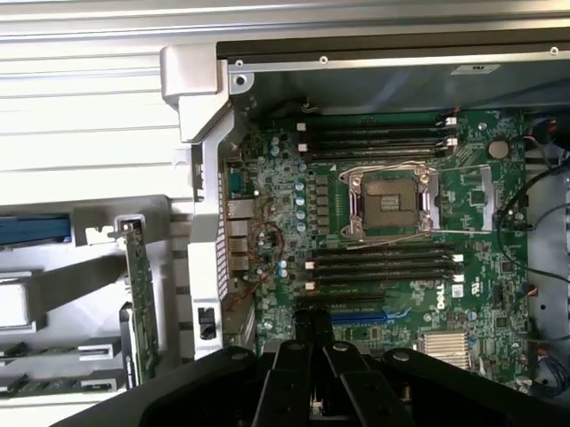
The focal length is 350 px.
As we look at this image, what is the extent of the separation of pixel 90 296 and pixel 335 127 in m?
0.313

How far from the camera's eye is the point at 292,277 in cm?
35.9

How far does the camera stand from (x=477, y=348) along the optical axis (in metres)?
0.362

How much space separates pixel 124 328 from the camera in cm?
29.8

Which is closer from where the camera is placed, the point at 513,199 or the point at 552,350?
the point at 513,199

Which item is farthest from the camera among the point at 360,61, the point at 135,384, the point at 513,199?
the point at 513,199

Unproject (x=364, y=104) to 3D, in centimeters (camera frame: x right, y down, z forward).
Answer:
(7.6, -10.7, 33.2)

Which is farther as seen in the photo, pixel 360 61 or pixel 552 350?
pixel 552 350

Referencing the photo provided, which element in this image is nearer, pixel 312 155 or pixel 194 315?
pixel 194 315

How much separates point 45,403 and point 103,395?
0.066m

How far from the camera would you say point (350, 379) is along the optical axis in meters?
0.087

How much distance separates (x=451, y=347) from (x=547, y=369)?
10.7cm

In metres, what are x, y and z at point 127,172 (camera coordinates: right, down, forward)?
(-0.168, -0.049, 0.375)

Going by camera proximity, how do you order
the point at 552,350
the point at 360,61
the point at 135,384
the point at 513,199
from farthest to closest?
the point at 552,350 > the point at 513,199 > the point at 135,384 > the point at 360,61

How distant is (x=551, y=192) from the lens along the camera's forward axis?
1.162 ft

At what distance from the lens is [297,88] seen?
259 millimetres

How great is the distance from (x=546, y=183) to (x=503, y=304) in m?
0.132

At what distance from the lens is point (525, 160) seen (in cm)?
35.4

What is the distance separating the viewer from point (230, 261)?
13.14 inches

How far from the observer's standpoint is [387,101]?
32.0 cm

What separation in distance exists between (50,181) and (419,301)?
1.354 ft

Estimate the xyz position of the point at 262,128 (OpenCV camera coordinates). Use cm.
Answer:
(-2.2, -9.0, 35.5)

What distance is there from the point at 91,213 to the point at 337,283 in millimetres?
264
